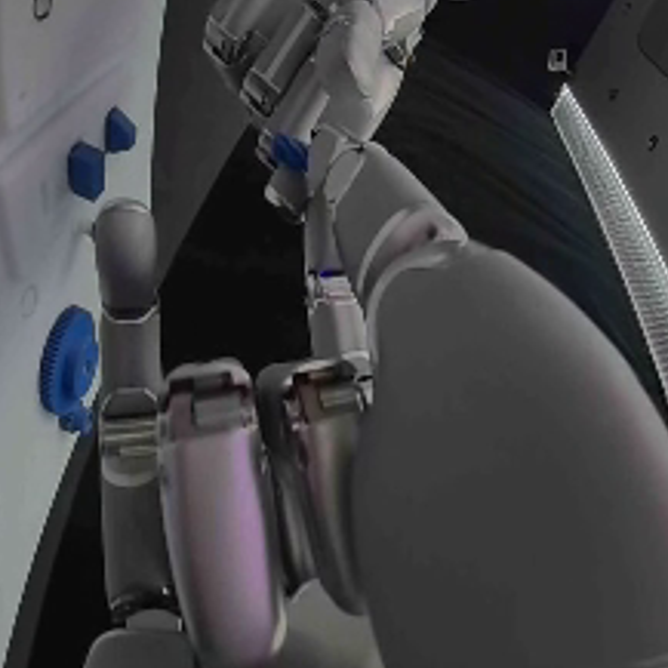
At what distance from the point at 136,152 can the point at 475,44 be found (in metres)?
2.341

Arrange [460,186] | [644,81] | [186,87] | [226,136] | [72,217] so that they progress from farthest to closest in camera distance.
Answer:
[644,81] > [460,186] > [226,136] > [186,87] > [72,217]

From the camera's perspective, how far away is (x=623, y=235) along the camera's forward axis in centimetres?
159.4

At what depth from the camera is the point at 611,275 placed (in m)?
1.511

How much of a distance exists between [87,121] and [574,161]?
2.412 m

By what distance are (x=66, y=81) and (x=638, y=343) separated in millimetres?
1790

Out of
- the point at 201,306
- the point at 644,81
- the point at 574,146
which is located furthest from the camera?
the point at 574,146

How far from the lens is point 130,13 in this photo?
0.209 meters

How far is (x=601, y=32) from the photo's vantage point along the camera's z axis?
76.49 inches

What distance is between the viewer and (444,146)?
1448 millimetres

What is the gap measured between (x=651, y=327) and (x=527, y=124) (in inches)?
43.67

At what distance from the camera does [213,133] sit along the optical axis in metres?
0.503

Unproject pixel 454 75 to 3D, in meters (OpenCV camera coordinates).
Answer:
(0.573, -1.051, 1.851)

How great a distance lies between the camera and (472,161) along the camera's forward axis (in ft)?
4.857

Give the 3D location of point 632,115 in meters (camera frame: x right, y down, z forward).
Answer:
(1.544, -0.946, 1.669)

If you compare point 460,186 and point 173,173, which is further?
point 460,186

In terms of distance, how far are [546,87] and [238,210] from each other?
2235mm

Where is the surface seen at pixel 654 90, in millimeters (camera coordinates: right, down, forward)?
(1594, -1018, 1529)

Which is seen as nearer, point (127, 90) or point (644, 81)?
point (127, 90)

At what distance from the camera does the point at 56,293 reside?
0.236 metres

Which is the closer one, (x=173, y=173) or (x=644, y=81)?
(x=173, y=173)

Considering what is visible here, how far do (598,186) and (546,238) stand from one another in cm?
73.6

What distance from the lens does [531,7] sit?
1939 millimetres
